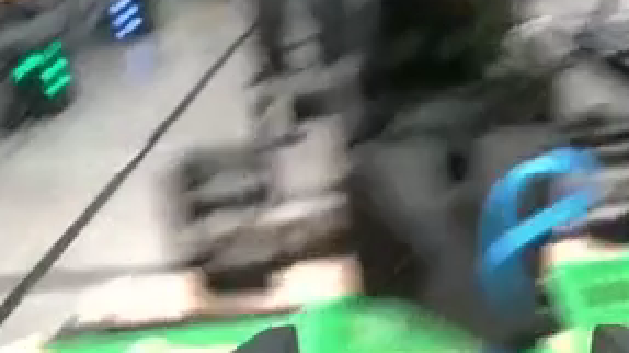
Which is further into the scene, the surface at 522,191 or the surface at 307,224?
Answer:
The surface at 307,224.
What's the camera's distance to the surface at 465,325?
Answer:
0.195 m.
the depth at the surface at 264,246?
Answer:
0.258 m.
Along the viewing direction, how far away is the surface at 439,141?
Answer:
0.237 m.
